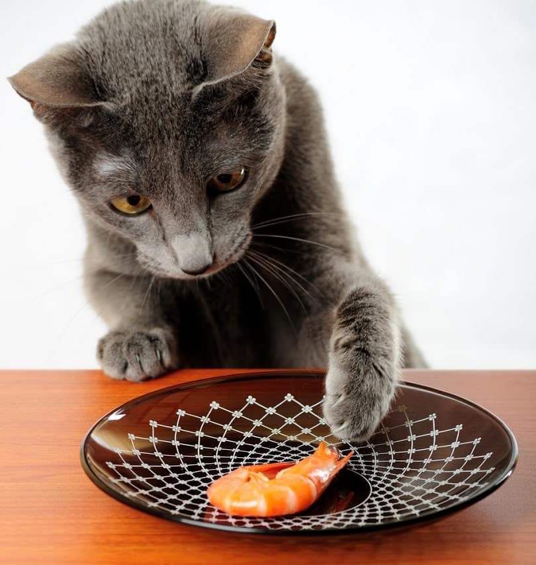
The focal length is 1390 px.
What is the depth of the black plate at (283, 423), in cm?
48.8
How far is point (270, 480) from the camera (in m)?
0.46
